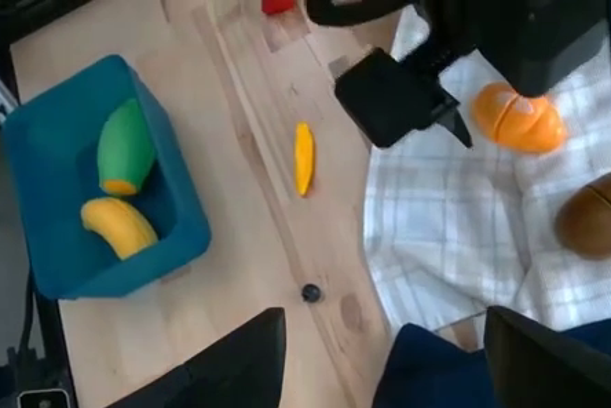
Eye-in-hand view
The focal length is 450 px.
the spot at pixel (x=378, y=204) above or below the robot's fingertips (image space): above
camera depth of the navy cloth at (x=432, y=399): 27.9 centimetres
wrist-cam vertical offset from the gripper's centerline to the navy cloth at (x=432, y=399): down 13.1 centimetres
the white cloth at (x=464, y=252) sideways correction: right 7.6 centimetres
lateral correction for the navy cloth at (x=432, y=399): right
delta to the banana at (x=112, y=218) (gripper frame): left 21.1 centimetres, then down 5.2 centimetres, then forward 26.2 centimetres
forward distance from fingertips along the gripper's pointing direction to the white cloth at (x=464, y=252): 21.6 centimetres
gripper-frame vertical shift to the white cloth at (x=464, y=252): down 6.5 centimetres
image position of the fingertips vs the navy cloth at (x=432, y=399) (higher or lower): higher
